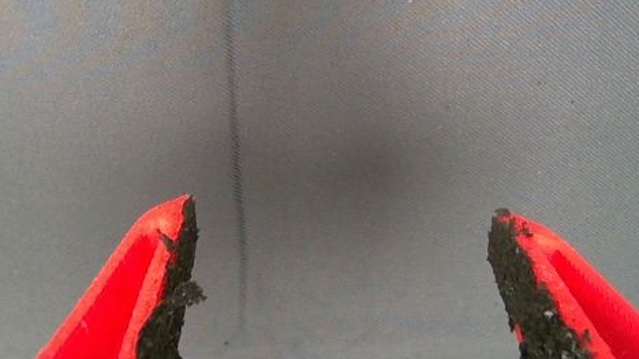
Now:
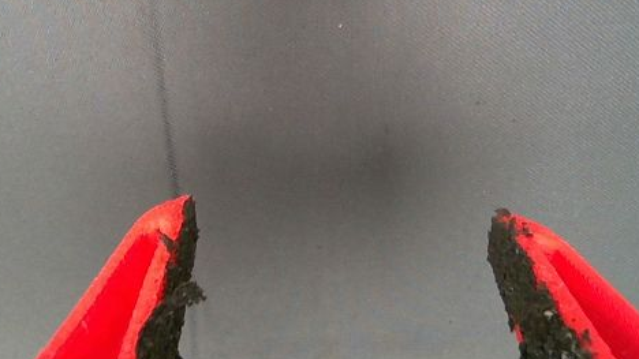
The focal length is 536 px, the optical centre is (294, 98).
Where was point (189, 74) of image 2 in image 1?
[258, 44]
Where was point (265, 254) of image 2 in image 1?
[319, 229]
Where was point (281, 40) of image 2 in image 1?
[351, 13]
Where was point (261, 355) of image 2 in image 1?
[307, 332]
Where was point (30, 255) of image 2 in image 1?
[87, 223]
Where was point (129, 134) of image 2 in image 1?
[194, 103]
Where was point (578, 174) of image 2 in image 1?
[631, 158]
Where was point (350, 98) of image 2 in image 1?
[414, 74]
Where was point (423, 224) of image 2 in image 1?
[477, 204]
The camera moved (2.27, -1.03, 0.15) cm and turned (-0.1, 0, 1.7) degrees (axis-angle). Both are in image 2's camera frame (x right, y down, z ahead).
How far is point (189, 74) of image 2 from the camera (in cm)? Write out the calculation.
In image 1: (258, 44)
Lens distortion: small
With the camera's turn undone = (258, 44) rotated by (0.1, 0, -1.7) degrees = (256, 44)
Disparity in x = 256 - 189 = 67 px
Pixels from centre = 256 - 294 = -38 px
Depth = (focal length * move right - pixels from centre * move ahead) / disparity = (536 * 2.27 - (-38) * 0.15) / 67 = (1216.72 - (-5.7)) / 67 = 1222.42 / 67 = 18.2 cm
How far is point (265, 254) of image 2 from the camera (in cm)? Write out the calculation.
In image 1: (319, 229)
Lens distortion: small
With the camera's turn undone = (319, 229) rotated by (0.1, 0, -1.7) degrees = (323, 227)
Disparity in x = 323 - 265 = 58 px
Pixels from centre = 323 - 294 = 29 px
Depth = (focal length * move right - pixels from centre * move ahead) / disparity = (536 * 2.27 - 29 * 0.15) / 58 = (1216.72 - 4.35) / 58 = 1212.37 / 58 = 20.9 cm
